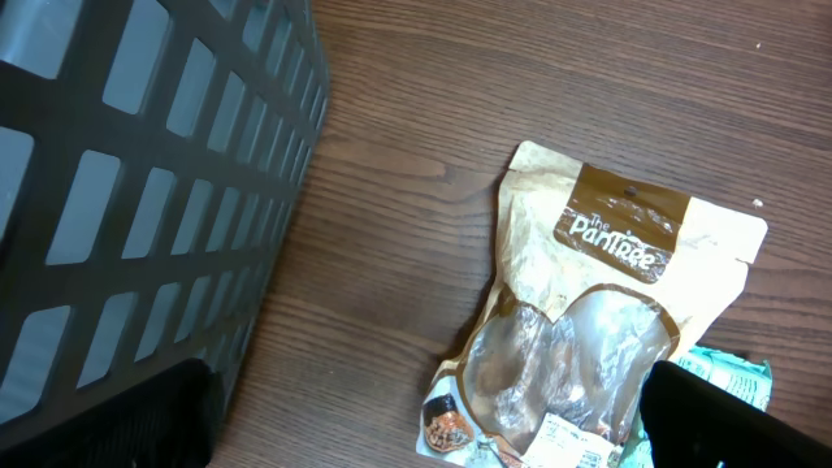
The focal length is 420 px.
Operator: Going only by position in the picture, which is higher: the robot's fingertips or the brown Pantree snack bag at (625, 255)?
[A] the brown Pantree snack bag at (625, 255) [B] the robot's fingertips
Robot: A
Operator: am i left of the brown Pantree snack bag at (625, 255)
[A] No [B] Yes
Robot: B
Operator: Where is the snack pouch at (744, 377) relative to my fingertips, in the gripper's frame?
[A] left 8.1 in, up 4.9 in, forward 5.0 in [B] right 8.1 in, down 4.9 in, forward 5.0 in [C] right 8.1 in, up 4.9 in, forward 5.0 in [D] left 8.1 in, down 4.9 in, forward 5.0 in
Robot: B
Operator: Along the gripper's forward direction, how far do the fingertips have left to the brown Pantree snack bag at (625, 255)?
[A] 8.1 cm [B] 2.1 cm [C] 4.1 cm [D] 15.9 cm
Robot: D
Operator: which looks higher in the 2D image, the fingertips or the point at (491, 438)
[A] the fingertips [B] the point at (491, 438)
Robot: A
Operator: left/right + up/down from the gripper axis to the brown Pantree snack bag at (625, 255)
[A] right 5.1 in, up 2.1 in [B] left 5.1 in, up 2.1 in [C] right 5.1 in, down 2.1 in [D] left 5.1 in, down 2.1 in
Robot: C
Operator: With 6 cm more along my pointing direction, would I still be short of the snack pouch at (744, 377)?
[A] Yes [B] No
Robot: A
